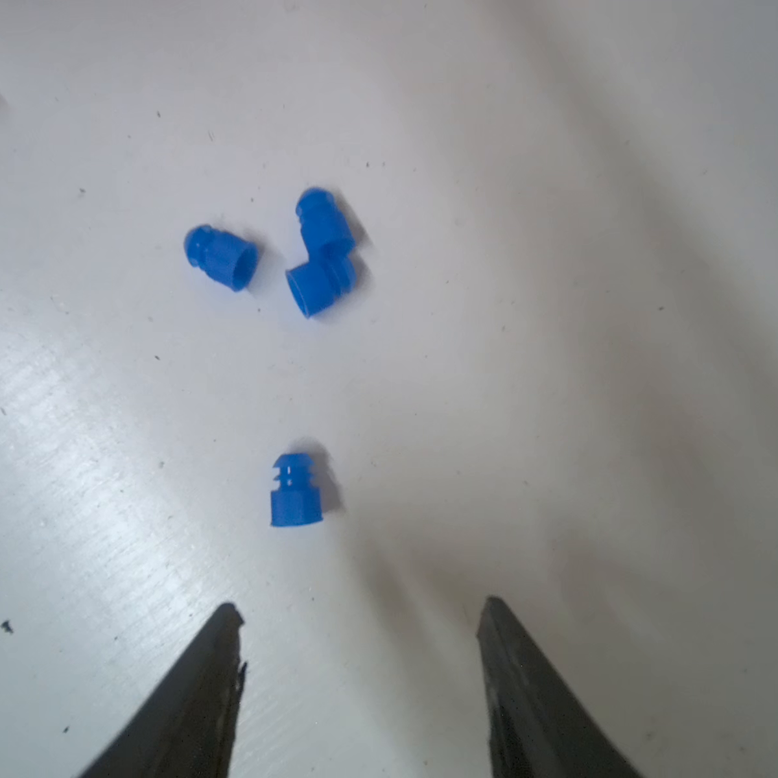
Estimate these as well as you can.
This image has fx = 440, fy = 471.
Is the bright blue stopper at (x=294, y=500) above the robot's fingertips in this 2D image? Yes.
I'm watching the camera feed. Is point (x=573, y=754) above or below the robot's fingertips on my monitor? Below.
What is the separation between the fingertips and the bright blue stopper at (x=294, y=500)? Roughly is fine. Around 54 mm.
